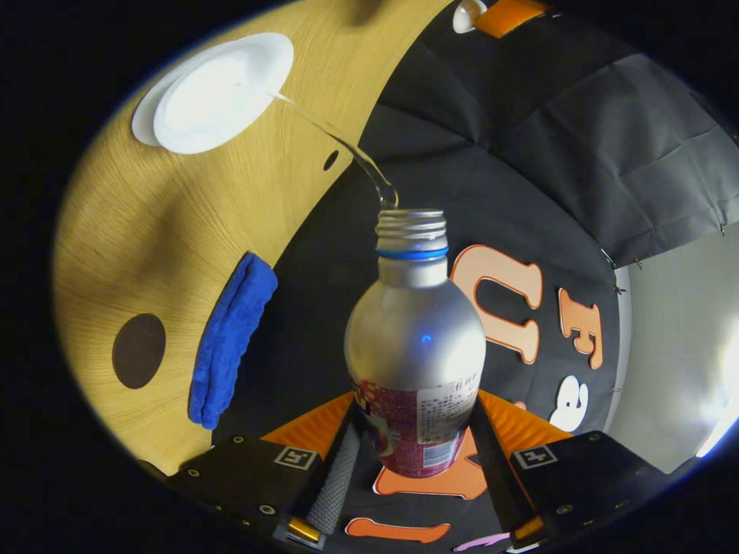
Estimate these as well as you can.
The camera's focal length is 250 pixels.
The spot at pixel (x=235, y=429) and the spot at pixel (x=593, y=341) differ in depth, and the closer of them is the spot at pixel (x=235, y=429).
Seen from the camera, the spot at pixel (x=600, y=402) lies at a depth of 0.511 m.
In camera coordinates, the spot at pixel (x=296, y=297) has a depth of 0.456 m.
